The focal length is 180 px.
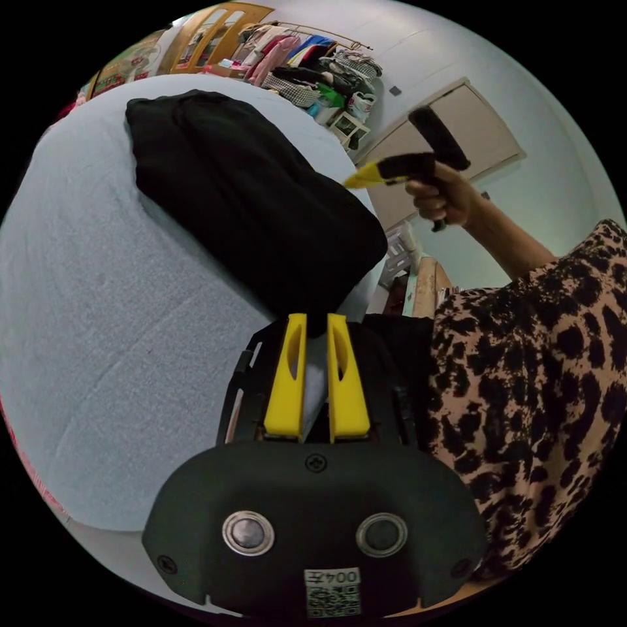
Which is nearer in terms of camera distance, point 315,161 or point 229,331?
point 229,331

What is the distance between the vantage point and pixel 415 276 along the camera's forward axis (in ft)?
4.127

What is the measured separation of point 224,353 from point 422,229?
204.3 centimetres

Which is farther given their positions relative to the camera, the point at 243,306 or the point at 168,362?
the point at 243,306

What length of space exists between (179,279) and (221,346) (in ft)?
0.203

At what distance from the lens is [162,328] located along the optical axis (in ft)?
0.335

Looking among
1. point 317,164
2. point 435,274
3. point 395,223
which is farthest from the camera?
point 395,223

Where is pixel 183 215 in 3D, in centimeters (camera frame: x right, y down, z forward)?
(-11.4, -8.8, 11.8)

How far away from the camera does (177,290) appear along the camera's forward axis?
113 millimetres

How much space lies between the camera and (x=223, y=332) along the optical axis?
5.17 inches

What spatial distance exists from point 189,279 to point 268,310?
73mm

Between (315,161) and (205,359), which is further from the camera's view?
(315,161)

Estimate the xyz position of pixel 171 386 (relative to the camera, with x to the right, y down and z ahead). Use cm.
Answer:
(-10.0, 4.7, 9.8)

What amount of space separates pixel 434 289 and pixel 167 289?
4.375 feet

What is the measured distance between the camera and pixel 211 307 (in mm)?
129

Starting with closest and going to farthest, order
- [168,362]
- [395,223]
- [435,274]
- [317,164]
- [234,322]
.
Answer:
1. [168,362]
2. [234,322]
3. [317,164]
4. [435,274]
5. [395,223]

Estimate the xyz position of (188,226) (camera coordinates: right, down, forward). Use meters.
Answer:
(-0.111, -0.079, 0.123)

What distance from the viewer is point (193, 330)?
0.383ft

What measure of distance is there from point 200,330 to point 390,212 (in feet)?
6.777

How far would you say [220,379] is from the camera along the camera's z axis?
0.122 meters

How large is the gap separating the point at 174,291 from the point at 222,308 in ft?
0.132

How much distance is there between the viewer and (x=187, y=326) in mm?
114

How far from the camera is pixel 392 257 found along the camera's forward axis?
141.0 cm
